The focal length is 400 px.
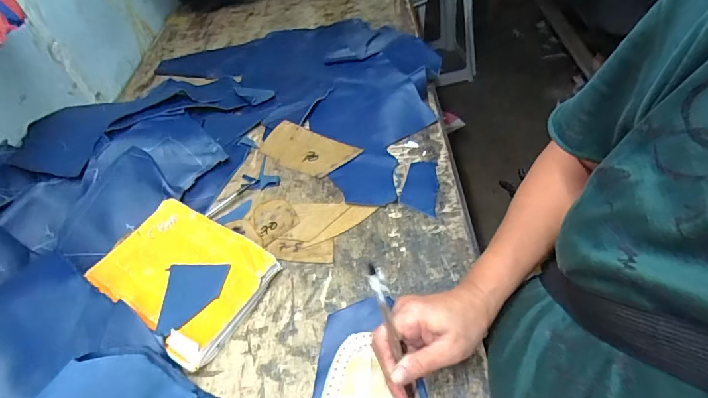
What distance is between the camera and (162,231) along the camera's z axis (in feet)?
1.660

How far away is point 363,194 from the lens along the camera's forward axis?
1.757ft

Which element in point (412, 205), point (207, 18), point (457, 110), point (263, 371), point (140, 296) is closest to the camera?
point (263, 371)

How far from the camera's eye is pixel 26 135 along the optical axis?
0.593 m

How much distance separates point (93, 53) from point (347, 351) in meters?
0.769

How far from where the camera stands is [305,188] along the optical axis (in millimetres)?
567

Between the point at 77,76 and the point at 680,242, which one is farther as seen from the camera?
the point at 77,76

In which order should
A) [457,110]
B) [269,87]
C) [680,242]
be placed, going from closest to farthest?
[680,242] < [269,87] < [457,110]

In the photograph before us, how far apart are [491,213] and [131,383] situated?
1.223m

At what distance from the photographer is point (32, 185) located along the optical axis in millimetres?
540

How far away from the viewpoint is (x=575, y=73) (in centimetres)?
188.7

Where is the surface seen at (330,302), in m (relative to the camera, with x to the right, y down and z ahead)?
(-0.026, 0.114, 0.443)

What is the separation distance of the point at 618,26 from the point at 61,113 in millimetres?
1333

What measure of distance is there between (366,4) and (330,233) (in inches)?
26.52

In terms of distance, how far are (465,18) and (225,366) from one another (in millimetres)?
1839

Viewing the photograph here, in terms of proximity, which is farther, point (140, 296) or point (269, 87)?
point (269, 87)

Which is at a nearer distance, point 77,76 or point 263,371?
point 263,371

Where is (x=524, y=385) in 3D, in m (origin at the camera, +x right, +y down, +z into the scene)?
(0.126, 0.137, 0.294)

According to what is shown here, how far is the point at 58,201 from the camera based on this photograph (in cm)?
53.2

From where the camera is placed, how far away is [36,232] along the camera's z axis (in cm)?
51.6

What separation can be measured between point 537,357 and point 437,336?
0.255 feet

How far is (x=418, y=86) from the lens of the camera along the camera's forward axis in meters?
0.649

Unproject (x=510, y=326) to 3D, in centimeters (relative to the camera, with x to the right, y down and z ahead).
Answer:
(13.3, 10.8, 33.9)
